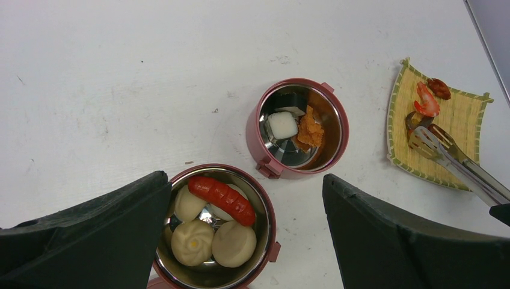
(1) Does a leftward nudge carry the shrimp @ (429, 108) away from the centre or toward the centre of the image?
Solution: toward the centre
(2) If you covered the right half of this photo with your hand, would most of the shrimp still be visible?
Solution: no
